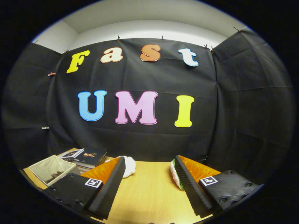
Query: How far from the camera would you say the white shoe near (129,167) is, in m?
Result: roughly 0.493 m
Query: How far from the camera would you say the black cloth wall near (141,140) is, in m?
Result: roughly 0.826 m
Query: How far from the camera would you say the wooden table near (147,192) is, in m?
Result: roughly 0.340 m
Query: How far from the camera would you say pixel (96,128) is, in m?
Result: roughly 0.818 m
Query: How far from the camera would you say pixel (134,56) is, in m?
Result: roughly 0.800 m
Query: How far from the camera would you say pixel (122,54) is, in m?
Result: roughly 0.796 m
